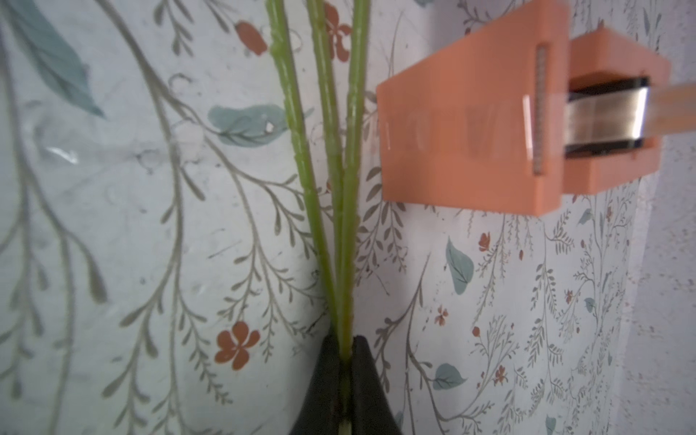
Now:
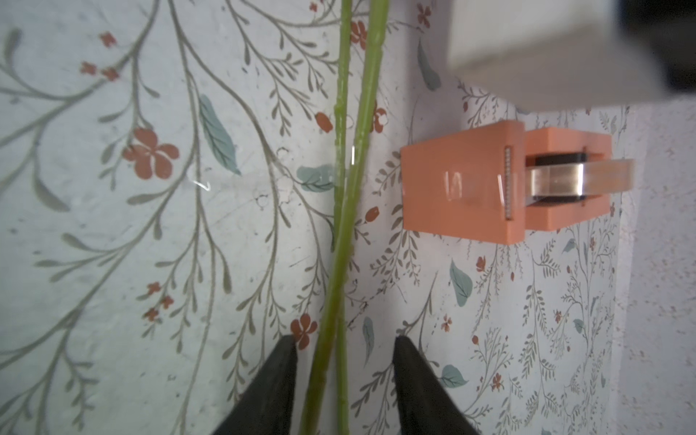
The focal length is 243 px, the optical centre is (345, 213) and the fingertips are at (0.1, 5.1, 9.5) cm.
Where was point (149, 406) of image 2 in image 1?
out of view
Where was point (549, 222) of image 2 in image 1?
[591, 181]
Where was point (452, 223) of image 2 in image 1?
[453, 187]
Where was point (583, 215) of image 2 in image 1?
[631, 172]
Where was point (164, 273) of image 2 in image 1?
out of view
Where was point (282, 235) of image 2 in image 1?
[192, 211]
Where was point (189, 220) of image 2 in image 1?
[7, 191]
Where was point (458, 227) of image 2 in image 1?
[461, 192]
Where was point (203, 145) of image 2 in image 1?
[16, 62]
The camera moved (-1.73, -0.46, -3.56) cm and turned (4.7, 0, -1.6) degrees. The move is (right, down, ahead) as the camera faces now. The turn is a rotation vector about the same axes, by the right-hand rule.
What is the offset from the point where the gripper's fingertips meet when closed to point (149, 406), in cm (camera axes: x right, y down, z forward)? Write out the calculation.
Match in image 1: out of view, so can't triangulate
Depth ≈ 8.6 cm
Right of the camera ≈ -7.0 cm
Down from the camera ≈ 6.4 cm
Offset = (right, down, depth) − fingertips = (-7.0, 6.4, 8.6) − (0.1, 5.1, 9.5) = (-7.1, 1.3, -0.9) cm
Would closing now pinch that exact spot? no
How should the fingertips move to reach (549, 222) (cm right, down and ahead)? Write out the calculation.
Match in image 1: (591, 181)
Lens distortion: small
Without the rotation = (591, 181) rotated by (-4.7, 0, 1.6) degrees = (590, 208)
Disparity in x = 590 − 549 = 41 px
Pixels from centre = 590 − 345 = 245 px
Depth = (focal length × move right − pixels from centre × move ahead) / disparity = (243 × (-1.73) − 245 × (-3.56)) / 41 = (-420.39 − (-872.2)) / 41 = 451.81 / 41 = 11.0 cm
Right of the camera = (x − centre x) × depth / focal length = (549 − 345) × 11.0 / 243 = 9.2 cm
Down from the camera = (y − centre y) × depth / focal length = (222 − 213) × 11.0 / 243 = 0.4 cm
Offset = (right, down, depth) − fingertips = (9.2, 0.4, 11.0) − (0.1, 5.1, 9.5) = (9.1, -4.7, 1.5) cm
Would closing now pinch that exact spot? no
